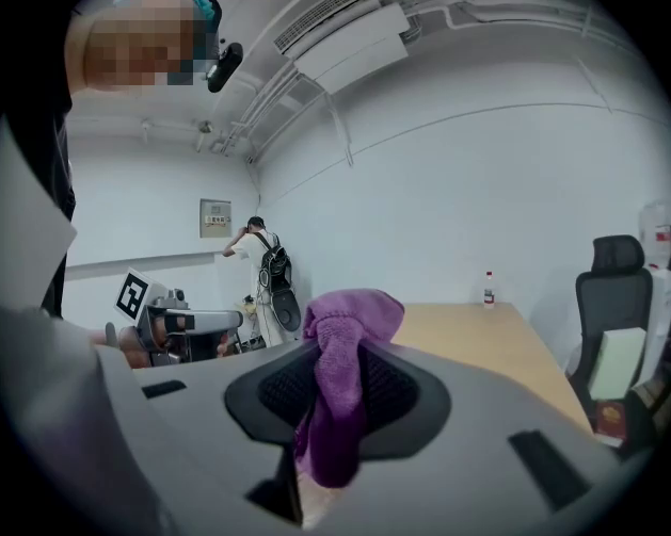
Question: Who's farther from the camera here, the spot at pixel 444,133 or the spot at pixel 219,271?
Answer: spot at pixel 219,271

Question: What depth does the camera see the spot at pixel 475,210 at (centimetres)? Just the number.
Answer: 84

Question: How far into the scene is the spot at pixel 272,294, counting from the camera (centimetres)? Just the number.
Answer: 159

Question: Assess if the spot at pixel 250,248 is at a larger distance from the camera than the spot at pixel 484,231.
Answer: yes

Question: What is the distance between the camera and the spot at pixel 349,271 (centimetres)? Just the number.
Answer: 156

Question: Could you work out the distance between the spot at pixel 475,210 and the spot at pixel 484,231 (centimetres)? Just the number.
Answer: 16

